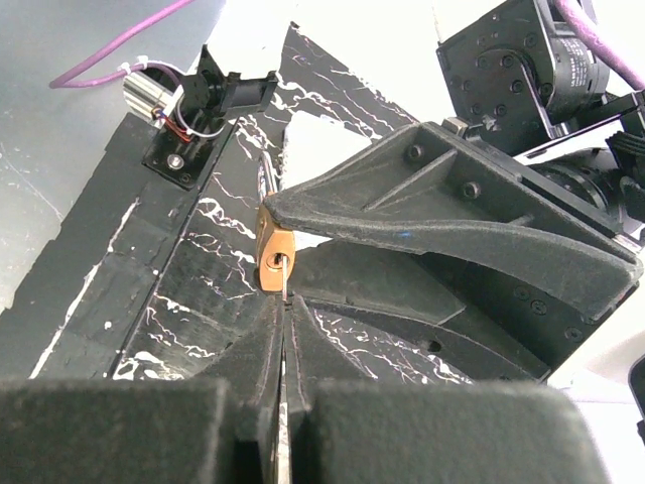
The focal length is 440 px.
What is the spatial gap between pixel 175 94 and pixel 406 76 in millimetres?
430

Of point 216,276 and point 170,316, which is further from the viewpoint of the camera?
point 216,276

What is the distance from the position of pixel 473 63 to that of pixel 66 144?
44.3cm

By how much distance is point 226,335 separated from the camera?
51.6cm

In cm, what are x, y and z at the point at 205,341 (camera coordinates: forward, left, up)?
(50.0, 13.8, -11.6)

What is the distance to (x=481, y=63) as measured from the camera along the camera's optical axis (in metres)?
0.229

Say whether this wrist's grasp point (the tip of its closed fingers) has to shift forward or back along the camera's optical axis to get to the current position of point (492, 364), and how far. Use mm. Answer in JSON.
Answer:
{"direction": "forward", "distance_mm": 32}

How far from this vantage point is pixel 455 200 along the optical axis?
0.175 metres

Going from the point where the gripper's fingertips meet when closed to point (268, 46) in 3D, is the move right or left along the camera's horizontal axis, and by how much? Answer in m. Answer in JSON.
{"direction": "left", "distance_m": 0.035}

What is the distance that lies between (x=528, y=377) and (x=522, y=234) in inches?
2.45

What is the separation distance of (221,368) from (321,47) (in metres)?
0.759

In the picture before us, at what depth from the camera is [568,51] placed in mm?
221

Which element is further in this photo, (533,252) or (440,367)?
(440,367)

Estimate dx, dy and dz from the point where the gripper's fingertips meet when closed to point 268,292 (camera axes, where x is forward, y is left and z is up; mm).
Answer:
(27, 3, -1)

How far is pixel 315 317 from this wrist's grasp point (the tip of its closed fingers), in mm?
453

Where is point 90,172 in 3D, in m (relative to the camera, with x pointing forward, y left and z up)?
(0.481, 0.267, 0.079)

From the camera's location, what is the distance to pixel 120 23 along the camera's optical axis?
0.557 meters

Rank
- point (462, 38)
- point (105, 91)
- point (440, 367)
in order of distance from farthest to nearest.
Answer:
point (440, 367)
point (105, 91)
point (462, 38)

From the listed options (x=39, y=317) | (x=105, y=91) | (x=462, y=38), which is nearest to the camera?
(x=462, y=38)

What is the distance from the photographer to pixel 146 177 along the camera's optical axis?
20.34 inches

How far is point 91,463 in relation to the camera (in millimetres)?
29

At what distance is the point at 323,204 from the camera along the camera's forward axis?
0.524ft

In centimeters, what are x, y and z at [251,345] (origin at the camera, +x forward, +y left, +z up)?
(9.6, 1.6, -2.3)

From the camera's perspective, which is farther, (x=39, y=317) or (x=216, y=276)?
(x=216, y=276)

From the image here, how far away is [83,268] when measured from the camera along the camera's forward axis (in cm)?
45.0

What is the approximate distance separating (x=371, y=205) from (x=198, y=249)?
40.5 cm

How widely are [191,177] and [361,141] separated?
269 millimetres
